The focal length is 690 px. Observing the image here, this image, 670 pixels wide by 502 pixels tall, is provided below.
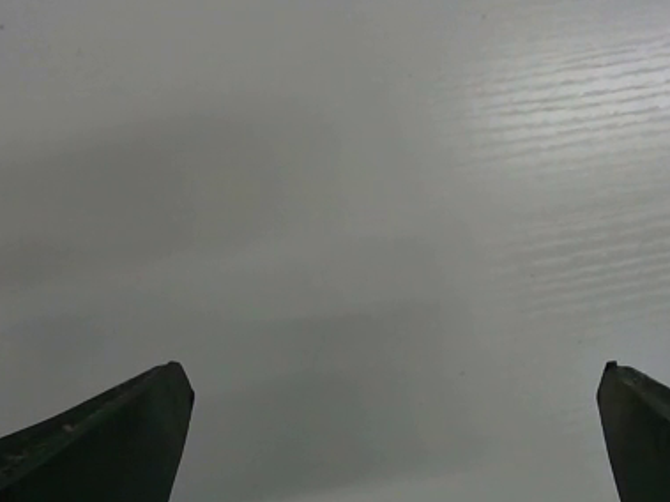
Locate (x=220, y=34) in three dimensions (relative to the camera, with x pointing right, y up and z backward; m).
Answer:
(-0.037, 0.071, -0.238)

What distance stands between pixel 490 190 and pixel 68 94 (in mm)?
145

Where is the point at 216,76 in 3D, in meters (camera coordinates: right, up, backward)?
(-0.038, 0.057, -0.240)

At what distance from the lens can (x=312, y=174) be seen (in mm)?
242

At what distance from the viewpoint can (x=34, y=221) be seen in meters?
0.251

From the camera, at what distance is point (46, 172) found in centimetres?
24.9

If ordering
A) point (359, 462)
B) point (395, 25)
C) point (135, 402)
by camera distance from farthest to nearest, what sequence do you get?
point (359, 462) > point (395, 25) > point (135, 402)

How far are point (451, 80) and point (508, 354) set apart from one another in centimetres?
9.9

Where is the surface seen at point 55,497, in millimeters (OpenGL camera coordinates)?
(-38, -34, -99)

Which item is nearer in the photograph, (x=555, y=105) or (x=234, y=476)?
(x=555, y=105)

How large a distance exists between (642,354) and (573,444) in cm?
4.3

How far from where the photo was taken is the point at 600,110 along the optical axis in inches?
9.15

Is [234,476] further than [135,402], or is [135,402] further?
[234,476]

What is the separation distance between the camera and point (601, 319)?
0.243m

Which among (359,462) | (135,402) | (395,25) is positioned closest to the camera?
(135,402)

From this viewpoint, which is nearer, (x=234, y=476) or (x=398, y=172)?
(x=398, y=172)

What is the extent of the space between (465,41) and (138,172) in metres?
0.119

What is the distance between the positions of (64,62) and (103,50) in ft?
0.044

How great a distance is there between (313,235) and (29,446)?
0.497ft

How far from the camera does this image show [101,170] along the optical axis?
0.247 metres

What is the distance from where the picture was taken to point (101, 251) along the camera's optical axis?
9.90 inches

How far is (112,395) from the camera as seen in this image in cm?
12.8

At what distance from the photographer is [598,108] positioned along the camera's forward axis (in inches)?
9.15
